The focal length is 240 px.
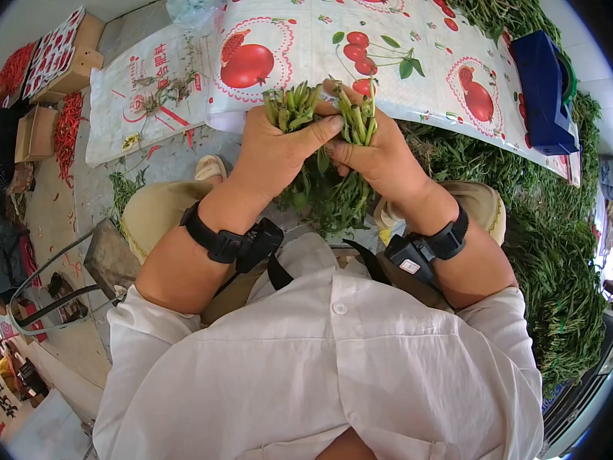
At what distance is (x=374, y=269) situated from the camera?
1.158 feet

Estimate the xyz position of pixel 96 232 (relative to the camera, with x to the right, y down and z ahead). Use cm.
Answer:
(-89.2, 1.0, 70.5)

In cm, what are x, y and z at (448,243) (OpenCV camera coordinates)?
(15.2, 1.4, 21.6)

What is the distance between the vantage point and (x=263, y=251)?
268 mm

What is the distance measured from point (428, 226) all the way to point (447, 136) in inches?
25.31

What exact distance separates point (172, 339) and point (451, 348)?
0.845 ft

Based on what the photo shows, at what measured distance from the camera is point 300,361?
15.8 centimetres

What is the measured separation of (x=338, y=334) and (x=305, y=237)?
10.71 inches

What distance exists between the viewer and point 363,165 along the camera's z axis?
20.0 centimetres

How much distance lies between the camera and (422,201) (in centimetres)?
20.7

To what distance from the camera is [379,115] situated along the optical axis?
7.50 inches

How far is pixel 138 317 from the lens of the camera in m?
0.176

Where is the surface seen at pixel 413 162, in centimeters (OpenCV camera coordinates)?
(10.3, -6.4, 20.1)

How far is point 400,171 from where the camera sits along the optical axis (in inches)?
7.68

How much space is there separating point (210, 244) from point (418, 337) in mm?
208

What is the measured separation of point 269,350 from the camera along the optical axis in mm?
165
